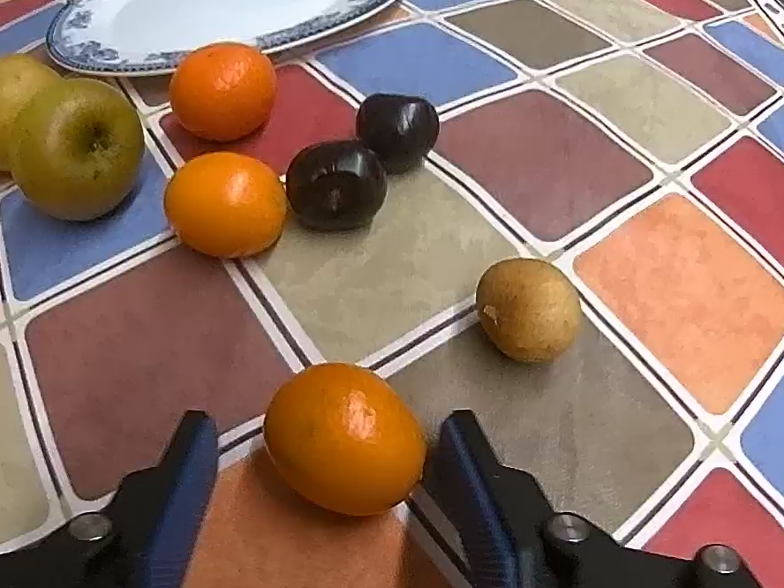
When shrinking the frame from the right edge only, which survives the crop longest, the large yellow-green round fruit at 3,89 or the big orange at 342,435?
the large yellow-green round fruit

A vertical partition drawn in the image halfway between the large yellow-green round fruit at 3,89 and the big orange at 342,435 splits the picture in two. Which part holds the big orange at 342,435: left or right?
right

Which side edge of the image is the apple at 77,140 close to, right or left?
left

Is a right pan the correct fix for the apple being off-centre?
no

